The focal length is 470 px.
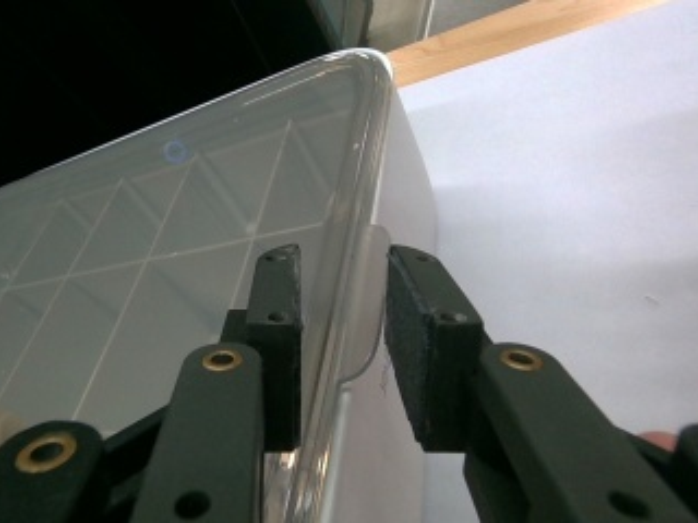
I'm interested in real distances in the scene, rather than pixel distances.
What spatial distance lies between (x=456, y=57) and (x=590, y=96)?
12.3 cm

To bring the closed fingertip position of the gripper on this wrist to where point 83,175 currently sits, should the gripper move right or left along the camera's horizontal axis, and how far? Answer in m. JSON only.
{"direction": "left", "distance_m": 0.166}

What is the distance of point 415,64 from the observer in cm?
35.3

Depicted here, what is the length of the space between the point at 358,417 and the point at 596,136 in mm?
190

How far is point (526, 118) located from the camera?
0.25 metres

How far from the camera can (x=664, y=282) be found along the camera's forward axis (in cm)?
17.0

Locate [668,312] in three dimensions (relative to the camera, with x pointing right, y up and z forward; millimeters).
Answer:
(104, -17, 164)

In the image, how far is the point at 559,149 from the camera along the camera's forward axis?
226 mm

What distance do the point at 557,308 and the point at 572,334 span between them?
0.01 m

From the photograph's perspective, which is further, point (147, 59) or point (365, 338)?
point (147, 59)

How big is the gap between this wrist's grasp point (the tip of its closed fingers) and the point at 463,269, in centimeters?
10.6

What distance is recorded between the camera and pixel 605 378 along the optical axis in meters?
0.16

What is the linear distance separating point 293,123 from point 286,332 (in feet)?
0.48

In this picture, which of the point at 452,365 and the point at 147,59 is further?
the point at 147,59

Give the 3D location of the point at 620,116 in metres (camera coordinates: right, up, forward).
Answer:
(0.120, 0.065, 0.222)

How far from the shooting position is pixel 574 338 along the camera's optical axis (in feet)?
0.56

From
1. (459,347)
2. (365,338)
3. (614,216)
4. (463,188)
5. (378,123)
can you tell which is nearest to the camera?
(459,347)

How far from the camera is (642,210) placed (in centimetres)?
19.0

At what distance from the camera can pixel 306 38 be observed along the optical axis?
4.246 feet

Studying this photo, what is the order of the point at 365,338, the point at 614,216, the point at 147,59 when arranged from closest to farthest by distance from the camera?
1. the point at 365,338
2. the point at 614,216
3. the point at 147,59

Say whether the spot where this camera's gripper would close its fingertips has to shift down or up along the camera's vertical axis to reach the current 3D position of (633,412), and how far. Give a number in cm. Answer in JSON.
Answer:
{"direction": "down", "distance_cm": 3.7}

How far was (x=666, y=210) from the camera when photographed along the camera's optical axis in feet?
0.61

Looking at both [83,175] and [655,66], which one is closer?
[655,66]

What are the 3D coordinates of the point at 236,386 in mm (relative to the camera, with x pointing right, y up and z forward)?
(-15, -17, 63)

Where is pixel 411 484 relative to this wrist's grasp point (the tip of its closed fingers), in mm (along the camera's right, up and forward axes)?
(18, -52, 16)

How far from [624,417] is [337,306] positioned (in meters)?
0.11

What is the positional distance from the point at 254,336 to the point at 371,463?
0.04 m
